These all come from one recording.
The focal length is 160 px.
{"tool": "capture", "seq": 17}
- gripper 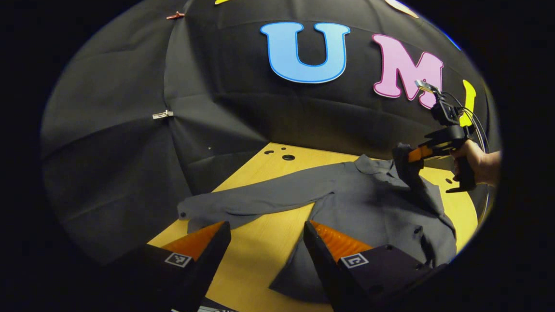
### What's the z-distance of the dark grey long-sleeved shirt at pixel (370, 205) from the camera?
13.7 inches

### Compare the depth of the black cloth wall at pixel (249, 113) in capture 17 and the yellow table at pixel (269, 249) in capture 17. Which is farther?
the black cloth wall

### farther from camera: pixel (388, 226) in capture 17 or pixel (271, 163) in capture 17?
pixel (271, 163) in capture 17

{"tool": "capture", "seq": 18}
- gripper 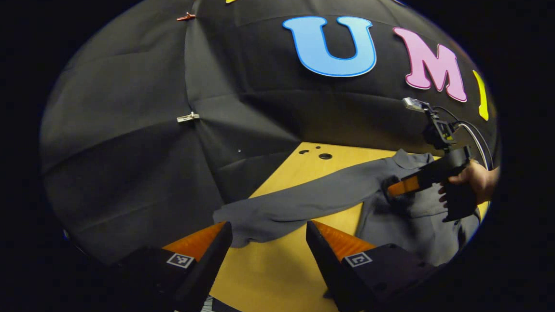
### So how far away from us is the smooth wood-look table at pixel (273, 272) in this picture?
7.5 inches

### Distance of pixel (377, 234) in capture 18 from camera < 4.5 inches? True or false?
false

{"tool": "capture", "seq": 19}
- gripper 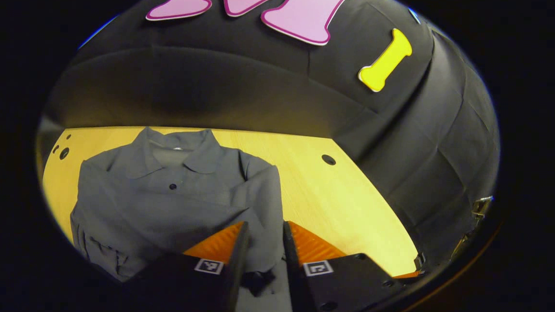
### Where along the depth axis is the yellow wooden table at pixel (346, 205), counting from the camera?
13.6 inches

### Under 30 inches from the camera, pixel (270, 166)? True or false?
true

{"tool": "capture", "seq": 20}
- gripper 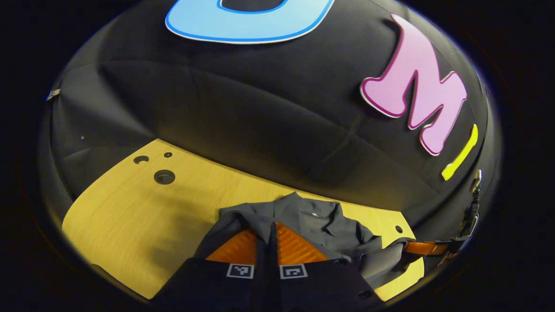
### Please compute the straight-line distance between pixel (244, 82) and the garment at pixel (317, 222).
14.8 inches

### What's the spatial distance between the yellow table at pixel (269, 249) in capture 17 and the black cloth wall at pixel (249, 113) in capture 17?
24.0 inches

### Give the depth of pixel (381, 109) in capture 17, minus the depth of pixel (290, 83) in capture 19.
6.1 inches

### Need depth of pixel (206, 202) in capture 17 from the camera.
13.6 inches

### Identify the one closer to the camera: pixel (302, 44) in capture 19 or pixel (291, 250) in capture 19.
pixel (291, 250) in capture 19

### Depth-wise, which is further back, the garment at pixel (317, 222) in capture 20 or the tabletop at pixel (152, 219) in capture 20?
the garment

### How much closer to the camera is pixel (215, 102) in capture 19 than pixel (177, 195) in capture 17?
12.1 inches

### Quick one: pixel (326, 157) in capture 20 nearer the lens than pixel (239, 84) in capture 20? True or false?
false

